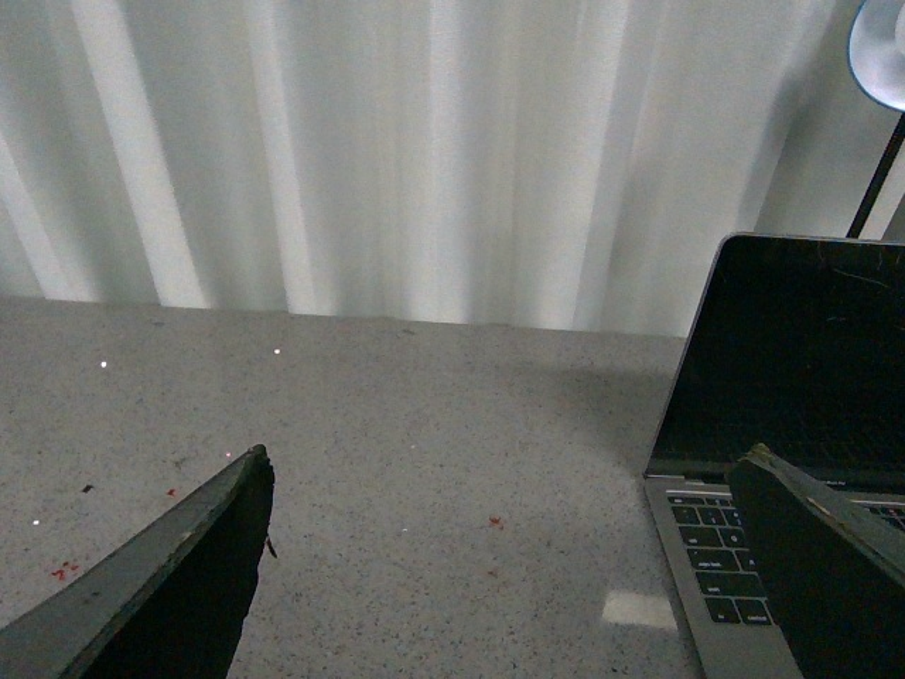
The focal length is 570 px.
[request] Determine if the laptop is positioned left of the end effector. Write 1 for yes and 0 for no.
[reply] 0
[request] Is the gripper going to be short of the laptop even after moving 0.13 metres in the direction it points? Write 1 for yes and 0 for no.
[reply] 1
